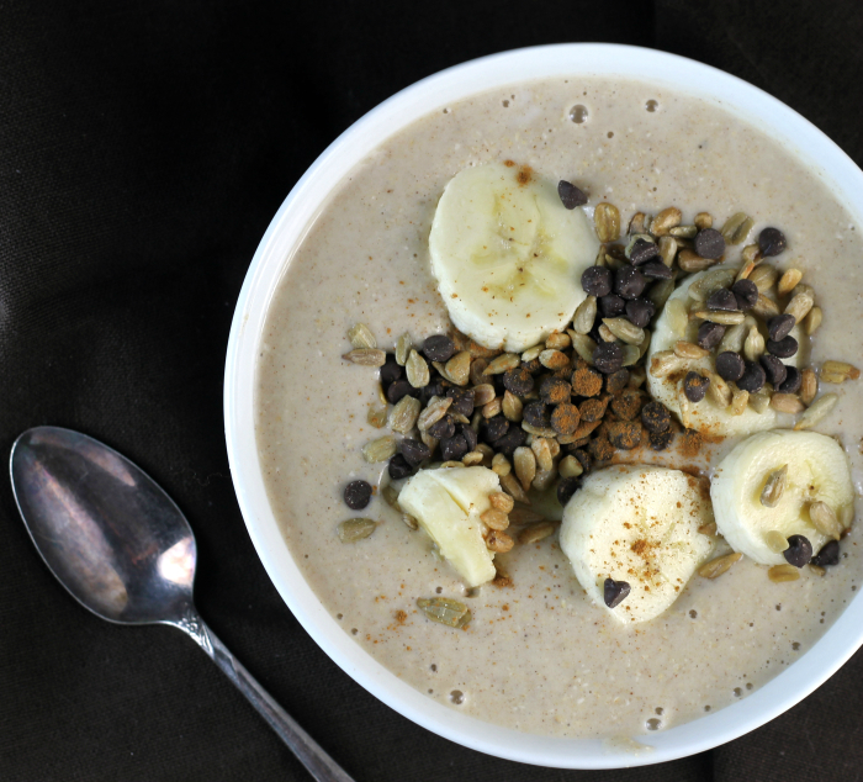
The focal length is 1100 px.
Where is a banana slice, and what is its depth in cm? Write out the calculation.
Pixel: (508, 254)
Endpoints: (488, 163), (530, 345)
Size in pixels = √((530 - 488)² + (345 - 163)²) = 187 px
True size ≈ 3.4 cm
Depth = focal length · true size / size in pixels = 1100 · 3.4 / 187 = 20.0 cm
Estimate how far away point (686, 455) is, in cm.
20.7
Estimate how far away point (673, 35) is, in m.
0.232
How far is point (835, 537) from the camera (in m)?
0.206
